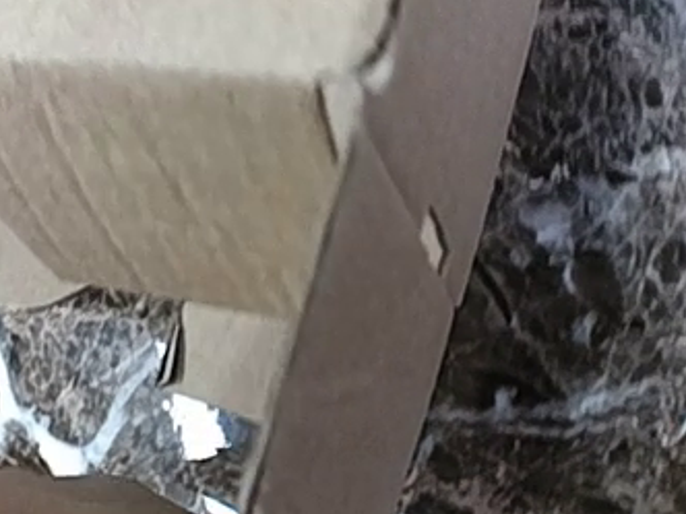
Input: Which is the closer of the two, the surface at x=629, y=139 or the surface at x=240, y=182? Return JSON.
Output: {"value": "surface at x=240, y=182"}
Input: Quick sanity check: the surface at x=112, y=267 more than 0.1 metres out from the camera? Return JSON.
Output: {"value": false}
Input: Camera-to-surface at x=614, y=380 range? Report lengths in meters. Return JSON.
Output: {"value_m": 0.139}
